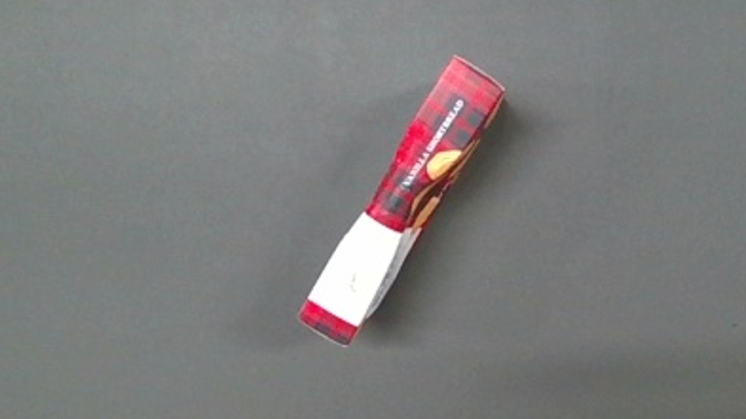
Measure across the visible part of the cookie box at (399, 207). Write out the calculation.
Physical span ~ 20.9 cm
Endpoints: (322, 334), (482, 72)
Apparent span = sqrt((482 - 322)**2 + (334 - 72)**2) = 307 px
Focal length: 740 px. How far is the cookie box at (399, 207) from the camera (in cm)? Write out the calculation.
Distance = focal length * physical span / apparent span = 740 * 20.9 / 307 = 50.4 cm
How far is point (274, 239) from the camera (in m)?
0.605
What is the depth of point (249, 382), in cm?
62.5
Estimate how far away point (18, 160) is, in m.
0.606
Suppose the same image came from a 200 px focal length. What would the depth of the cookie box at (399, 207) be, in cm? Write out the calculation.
Distance = focal length * physical span / apparent span = 200 * 20.9 / 307 = 13.6 cm
